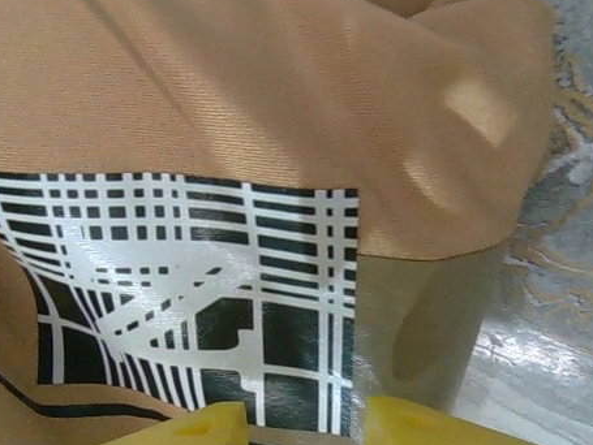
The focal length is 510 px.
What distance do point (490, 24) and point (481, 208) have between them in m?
0.029

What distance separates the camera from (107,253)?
0.288 feet

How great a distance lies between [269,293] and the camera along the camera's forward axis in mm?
84

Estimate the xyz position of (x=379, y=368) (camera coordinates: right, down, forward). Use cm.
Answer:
(1.5, 2.6, 8.8)

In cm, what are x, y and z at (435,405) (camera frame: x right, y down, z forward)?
(2.8, 3.6, 9.9)

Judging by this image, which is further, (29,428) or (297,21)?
(29,428)

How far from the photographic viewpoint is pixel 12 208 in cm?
8.9

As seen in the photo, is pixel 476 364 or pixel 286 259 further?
pixel 476 364

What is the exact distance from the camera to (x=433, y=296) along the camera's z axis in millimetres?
84

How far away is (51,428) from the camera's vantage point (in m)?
0.109

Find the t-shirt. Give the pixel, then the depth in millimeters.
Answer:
(207, 61), 74 millimeters

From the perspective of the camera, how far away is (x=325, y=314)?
0.084 meters

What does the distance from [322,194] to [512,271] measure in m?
0.050

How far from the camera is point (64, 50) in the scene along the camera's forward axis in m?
0.078

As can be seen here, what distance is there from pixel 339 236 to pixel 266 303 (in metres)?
0.018

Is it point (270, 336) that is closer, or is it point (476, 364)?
point (270, 336)

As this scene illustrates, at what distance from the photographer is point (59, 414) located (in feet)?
0.355
